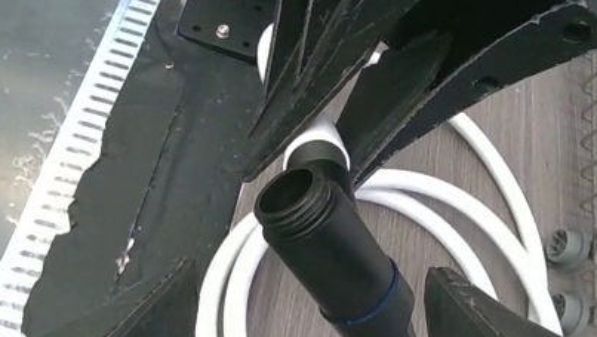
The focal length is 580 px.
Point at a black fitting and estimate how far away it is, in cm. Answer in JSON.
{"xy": [314, 229], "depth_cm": 14.1}
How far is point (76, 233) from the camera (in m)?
0.367
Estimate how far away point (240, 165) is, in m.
0.207
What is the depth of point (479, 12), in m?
0.185
